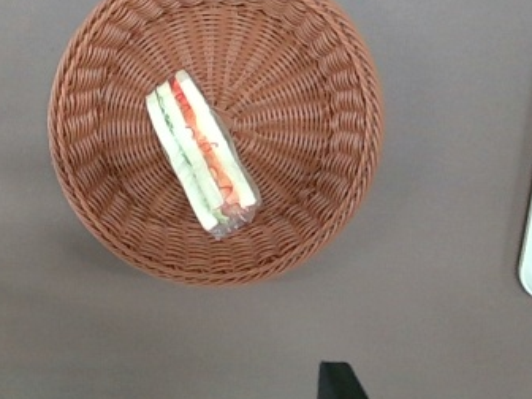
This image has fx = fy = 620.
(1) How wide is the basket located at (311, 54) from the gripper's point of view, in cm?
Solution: Around 29.1 cm, I'd say.
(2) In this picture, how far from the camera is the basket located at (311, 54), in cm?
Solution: 55.9 cm from the camera.
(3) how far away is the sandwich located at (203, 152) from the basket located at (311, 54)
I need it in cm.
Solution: approx 14.5 cm
